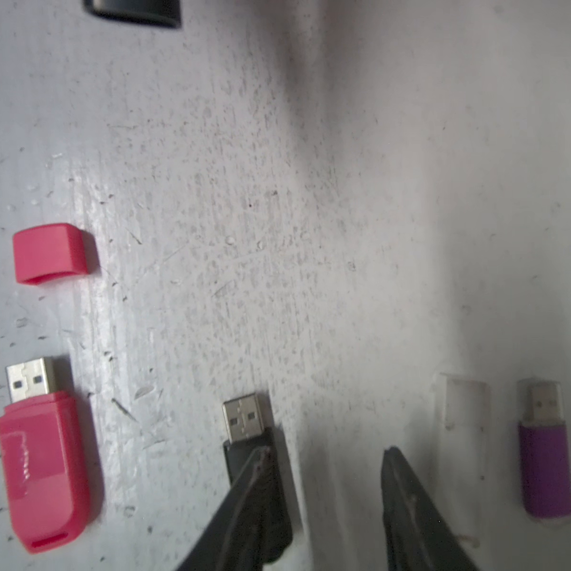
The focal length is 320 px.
Prompt: How far should you strafe to line up with the purple drive at pixel column 545, row 444? Measure in mm. Reply in plain English.
Response: For the purple drive at pixel column 545, row 444: 84 mm to the right.

Prompt: you're the gripper. is the black USB drive at pixel column 249, row 430 less than 50 mm from your fingertips?
Response: yes

Prompt: What's the distance from my viewpoint to the purple drive at pixel column 545, row 444? Measure in mm. Reply in plain English.
Response: That's 124 mm.

